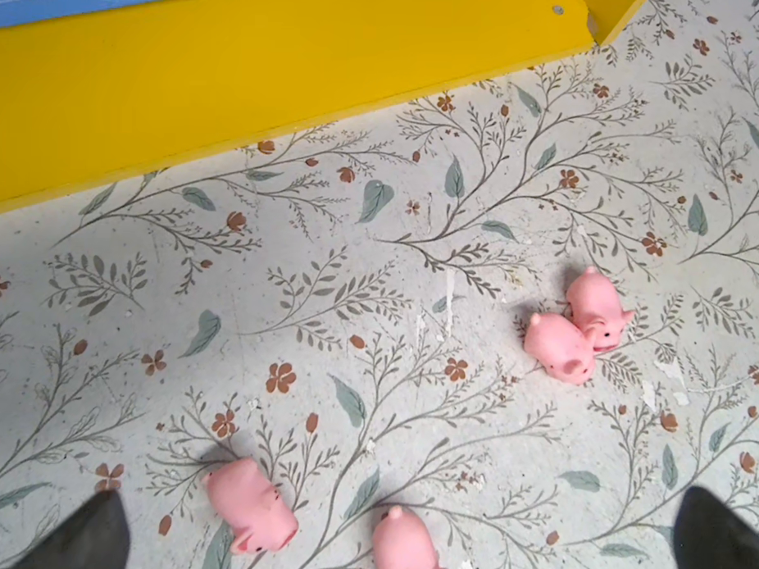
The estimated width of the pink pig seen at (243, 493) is 2.7 cm.
